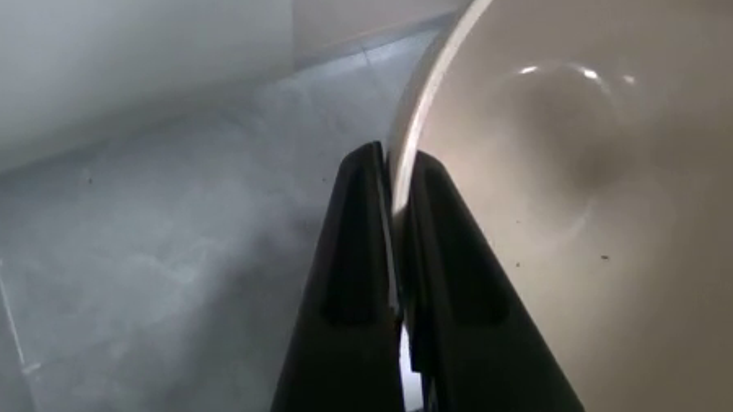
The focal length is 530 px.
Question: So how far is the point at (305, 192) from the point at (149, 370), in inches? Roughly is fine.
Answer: around 12 inches

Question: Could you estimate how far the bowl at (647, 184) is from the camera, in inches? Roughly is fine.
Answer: around 7 inches

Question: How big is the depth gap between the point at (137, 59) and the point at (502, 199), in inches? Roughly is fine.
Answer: around 11 inches

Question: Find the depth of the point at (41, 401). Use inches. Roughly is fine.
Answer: around 25 inches

